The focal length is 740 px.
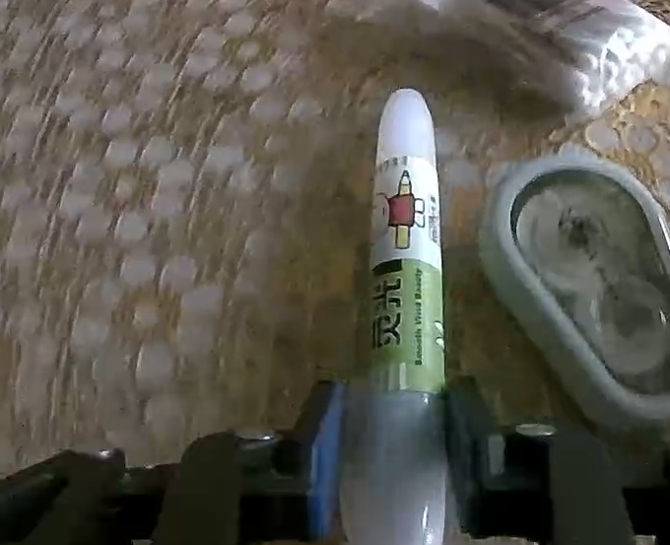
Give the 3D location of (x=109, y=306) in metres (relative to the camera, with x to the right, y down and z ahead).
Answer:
(-0.064, 0.010, 0.203)

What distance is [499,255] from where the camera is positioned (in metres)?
0.184

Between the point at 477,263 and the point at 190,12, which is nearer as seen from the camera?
the point at 477,263

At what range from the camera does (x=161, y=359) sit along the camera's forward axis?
193mm

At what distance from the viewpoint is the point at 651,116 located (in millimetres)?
224

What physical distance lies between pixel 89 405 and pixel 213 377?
0.114 ft

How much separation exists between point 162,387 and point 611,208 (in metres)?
0.128

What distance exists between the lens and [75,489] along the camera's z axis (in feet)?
0.277

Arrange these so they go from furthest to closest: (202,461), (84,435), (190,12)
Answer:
(190,12)
(84,435)
(202,461)

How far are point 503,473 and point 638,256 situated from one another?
100 mm

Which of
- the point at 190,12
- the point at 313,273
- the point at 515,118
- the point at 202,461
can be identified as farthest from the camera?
the point at 190,12

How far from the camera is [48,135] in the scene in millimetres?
237

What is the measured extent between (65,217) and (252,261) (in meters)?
0.064

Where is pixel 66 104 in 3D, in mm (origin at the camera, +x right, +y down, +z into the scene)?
(-95, -57, 245)

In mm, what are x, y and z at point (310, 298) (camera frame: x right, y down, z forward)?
(-7, 7, 200)

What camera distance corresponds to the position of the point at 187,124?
0.235 metres

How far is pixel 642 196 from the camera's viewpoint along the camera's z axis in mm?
187

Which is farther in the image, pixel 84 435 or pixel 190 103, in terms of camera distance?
pixel 190 103

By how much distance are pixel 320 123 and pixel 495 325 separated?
87mm

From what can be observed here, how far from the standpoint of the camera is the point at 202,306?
201 millimetres

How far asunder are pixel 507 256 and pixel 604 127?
73 millimetres

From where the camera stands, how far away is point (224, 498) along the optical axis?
0.276ft

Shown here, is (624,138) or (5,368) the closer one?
(5,368)
